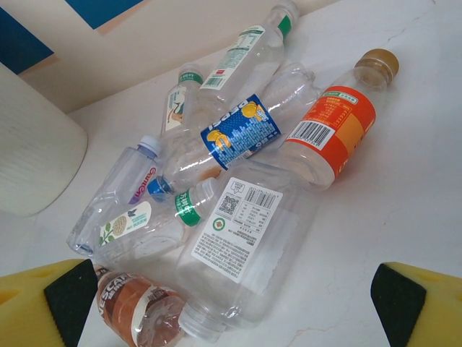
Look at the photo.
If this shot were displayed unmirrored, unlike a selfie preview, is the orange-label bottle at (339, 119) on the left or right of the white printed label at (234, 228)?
right
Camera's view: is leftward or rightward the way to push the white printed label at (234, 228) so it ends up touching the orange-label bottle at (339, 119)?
rightward
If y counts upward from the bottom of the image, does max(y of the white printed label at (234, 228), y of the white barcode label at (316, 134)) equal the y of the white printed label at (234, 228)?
no
